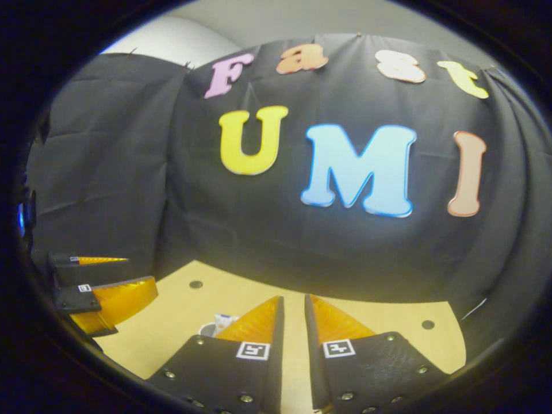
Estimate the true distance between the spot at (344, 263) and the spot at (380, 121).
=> 21.2 in
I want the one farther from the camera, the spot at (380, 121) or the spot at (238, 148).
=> the spot at (238, 148)
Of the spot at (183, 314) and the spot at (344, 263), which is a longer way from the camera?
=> the spot at (344, 263)
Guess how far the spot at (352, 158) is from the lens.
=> 21.0 in
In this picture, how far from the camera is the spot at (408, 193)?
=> 18.0 in
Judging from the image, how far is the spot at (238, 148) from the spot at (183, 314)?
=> 29.1 in
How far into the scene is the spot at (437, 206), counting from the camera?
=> 16.2 in
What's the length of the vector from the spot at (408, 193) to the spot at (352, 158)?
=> 8.2 in
